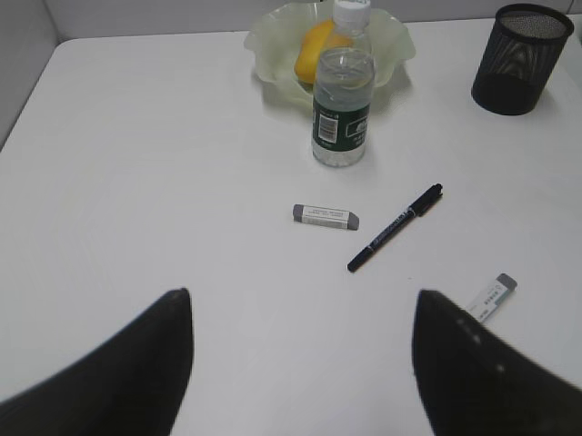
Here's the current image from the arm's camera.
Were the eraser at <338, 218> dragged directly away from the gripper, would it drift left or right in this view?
right

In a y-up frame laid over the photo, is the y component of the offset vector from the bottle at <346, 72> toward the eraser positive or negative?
negative

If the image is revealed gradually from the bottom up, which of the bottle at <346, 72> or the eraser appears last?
the bottle

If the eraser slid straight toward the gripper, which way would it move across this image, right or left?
left

